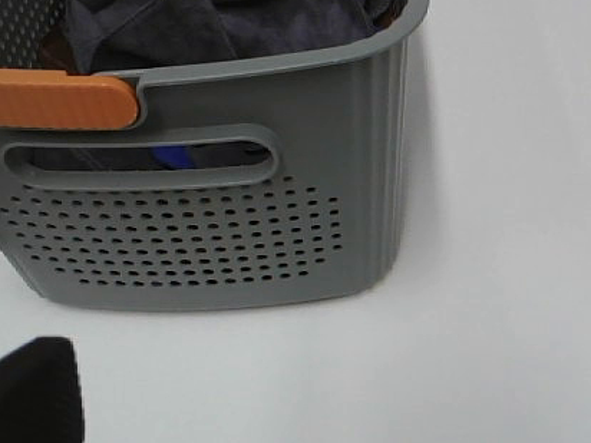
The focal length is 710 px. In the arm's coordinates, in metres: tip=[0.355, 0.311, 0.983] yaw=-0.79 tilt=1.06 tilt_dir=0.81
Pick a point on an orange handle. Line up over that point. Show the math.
Orange handle: at (23, 101)
Spot straight below the gripper: below the image
Error right in the image ≈ -0.135 m
Error up in the image ≈ 0.155 m
Image right, in the arm's axes = (cos(yaw), sin(yaw)) = (cos(-0.79), sin(-0.79)) = (0.704, -0.710)
Image up, in the arm's axes = (-sin(yaw), cos(yaw)) = (0.710, 0.704)
Move = error right * image right + error up * image up = -0.135 * (0.704, -0.710) + 0.155 * (0.710, 0.704) = (0.015, 0.205) m
Target = tip + move = (0.355, 0.311) + (0.015, 0.205) = (0.370, 0.516) m
Length of the move = sqrt(0.015^2 + 0.205^2) = 0.206 m
Lined up to begin with (within 0.02 m)? 0.206 >= 0.02, so no
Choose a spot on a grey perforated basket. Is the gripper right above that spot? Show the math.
Grey perforated basket: at (210, 238)
Spot straight below the gripper: below the image
Error right in the image ≈ -0.083 m
Error up in the image ≈ 0.164 m
Image right, in the arm's axes = (cos(yaw), sin(yaw)) = (cos(-0.79), sin(-0.79)) = (0.704, -0.710)
Image up, in the arm's axes = (-sin(yaw), cos(yaw)) = (0.710, 0.704)
Move = error right * image right + error up * image up = -0.083 * (0.704, -0.710) + 0.164 * (0.710, 0.704) = (0.058, 0.174) m
Target = tip + move = (0.355, 0.311) + (0.058, 0.174) = (0.413, 0.485) m
Length of the move = sqrt(0.058^2 + 0.174^2) = 0.183 m
Lined up (within 0.02 m)? 0.183 >= 0.02, so no
